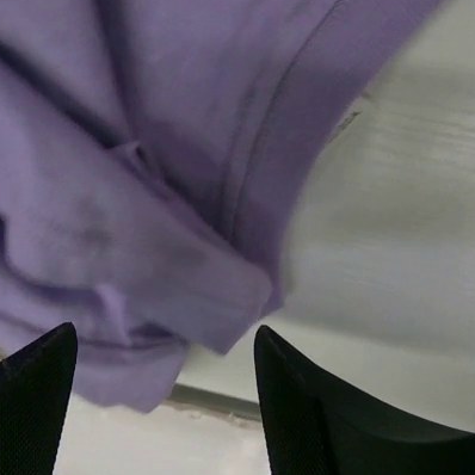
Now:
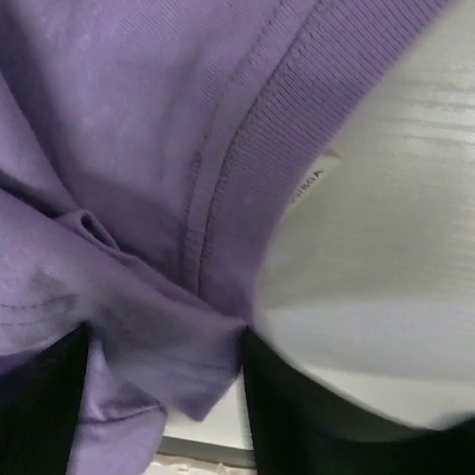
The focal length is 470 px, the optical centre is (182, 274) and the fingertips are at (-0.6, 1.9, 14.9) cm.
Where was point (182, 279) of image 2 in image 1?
[219, 216]
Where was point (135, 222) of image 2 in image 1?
[183, 155]
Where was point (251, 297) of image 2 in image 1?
[279, 243]
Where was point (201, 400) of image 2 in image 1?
[223, 335]
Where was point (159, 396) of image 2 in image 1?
[182, 331]
